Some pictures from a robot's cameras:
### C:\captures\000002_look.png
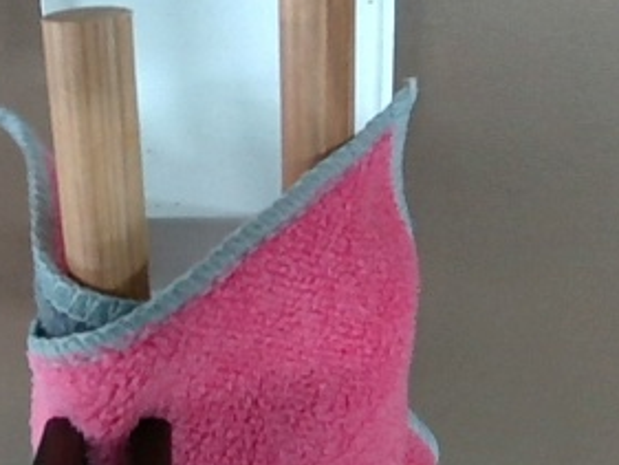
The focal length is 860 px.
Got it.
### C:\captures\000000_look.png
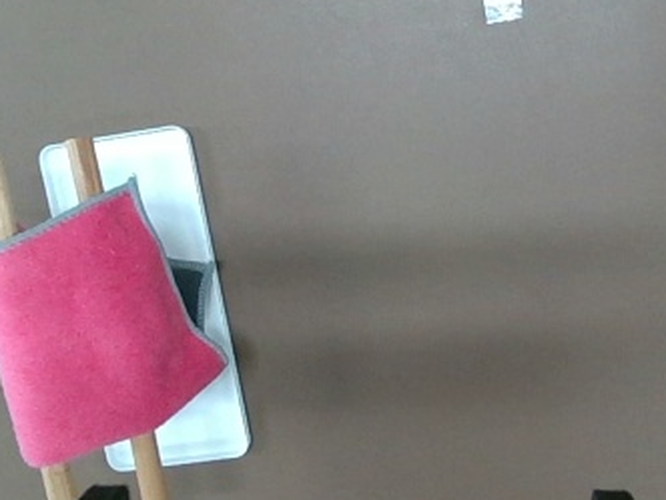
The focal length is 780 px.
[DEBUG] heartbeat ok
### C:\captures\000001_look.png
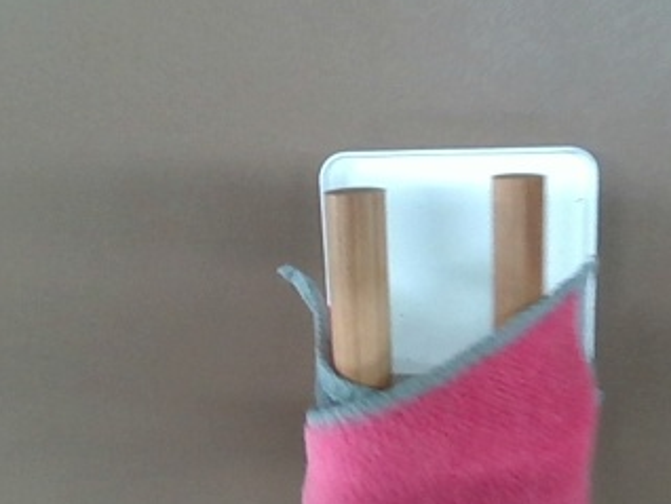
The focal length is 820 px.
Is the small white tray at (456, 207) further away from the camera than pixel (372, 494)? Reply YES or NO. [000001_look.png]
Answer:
YES.
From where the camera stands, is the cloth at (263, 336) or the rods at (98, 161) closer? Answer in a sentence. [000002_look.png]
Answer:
It's the rods.
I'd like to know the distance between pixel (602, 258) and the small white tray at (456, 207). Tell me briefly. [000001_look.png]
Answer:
Just about 61 millimeters.
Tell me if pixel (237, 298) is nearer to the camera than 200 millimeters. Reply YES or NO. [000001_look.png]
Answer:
NO.
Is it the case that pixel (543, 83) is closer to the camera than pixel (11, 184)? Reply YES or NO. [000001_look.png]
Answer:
YES.
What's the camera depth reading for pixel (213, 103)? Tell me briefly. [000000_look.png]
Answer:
537 millimeters.
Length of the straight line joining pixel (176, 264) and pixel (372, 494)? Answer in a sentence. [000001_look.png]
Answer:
I'd say 172 millimeters.
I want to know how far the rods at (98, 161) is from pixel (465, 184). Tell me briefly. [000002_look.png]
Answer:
About 173 millimeters apart.
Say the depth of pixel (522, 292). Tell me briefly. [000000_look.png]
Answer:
531 millimeters or so.
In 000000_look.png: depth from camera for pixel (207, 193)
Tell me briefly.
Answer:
Looks like 551 millimeters.
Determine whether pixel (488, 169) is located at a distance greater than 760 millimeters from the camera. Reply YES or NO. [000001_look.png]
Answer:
NO.
